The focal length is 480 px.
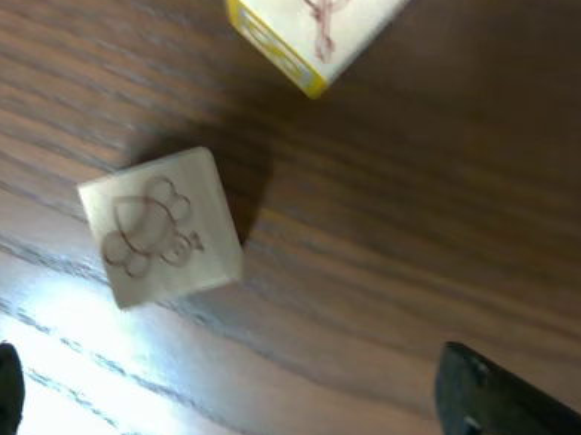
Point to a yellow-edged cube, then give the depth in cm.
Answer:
(323, 5), 10.2 cm

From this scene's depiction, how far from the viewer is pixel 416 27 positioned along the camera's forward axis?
134 mm

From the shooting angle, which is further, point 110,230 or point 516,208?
point 516,208

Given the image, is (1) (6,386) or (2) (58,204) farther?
(2) (58,204)

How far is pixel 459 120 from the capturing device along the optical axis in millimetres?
138

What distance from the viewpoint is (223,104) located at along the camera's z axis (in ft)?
0.431

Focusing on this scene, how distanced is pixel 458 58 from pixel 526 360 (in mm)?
87

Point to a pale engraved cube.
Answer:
(159, 227)

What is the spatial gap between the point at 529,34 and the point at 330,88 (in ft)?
0.177

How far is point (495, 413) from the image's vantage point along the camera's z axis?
0.267ft

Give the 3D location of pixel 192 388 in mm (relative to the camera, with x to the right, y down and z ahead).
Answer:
(-29, 50, 140)

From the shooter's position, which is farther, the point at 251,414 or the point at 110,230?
the point at 251,414

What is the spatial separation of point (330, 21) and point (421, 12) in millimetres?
43

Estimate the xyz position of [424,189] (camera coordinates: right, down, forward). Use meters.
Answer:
(0.036, -0.008, 0.139)

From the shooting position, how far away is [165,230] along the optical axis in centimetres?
10.4

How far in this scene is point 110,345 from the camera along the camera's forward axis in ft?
0.447

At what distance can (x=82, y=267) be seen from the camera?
133 mm

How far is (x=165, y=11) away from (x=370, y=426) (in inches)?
5.19

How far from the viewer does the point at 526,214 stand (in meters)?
0.142
